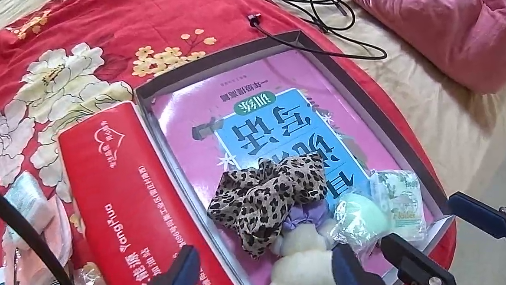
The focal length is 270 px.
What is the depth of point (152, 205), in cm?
15.2
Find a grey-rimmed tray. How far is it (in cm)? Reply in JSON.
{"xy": [219, 63], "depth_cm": 28.8}
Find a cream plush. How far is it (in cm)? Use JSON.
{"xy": [301, 267], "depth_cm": 19.2}
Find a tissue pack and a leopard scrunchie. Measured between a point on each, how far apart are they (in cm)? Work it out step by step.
Tissue pack: pixel (397, 198), depth: about 24.0 cm
Leopard scrunchie: pixel (266, 198), depth: about 19.1 cm
Difference across the image: about 12.9 cm
Depth difference = 24.0 - 19.1 = 4.9 cm
Straight-line distance = sqrt(difference across the image^2 + depth difference^2) = sqrt(12.9^2 + 4.9^2) = 13.8 cm
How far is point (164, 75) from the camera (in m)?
0.254
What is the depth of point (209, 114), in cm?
27.3
